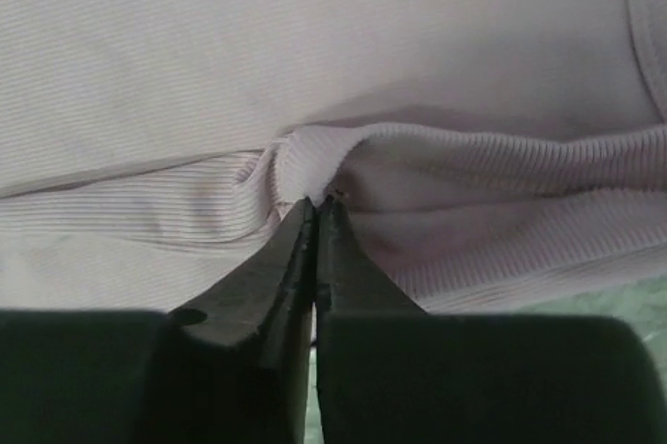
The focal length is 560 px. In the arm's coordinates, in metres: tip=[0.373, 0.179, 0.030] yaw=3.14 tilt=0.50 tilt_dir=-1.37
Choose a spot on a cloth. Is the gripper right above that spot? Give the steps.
Cloth: pixel (490, 24)
Where the gripper would land: (328, 183)
Gap right in the picture: about 0.043 m
Gap up in the picture: about 0.047 m
Picture right, in the arm's axes = (cos(yaw), sin(yaw)) = (cos(3.14), sin(3.14)) = (-1.000, 0.002)
Picture up, in the arm's axes = (-sin(yaw), cos(yaw)) = (-0.002, -1.000)
Move = gap right * picture right + gap up * picture up = 0.043 * (-1.000, 0.002) + 0.047 * (-0.002, -1.000) = (-0.043, -0.047) m
Target = tip + move = (0.373, 0.179) + (-0.043, -0.047) = (0.330, 0.132) m
Length of the move = sqrt((-0.043)^2 + (-0.047)^2) = 0.064 m
Lined up (within 0.02 m)? 0.064 >= 0.02, so no
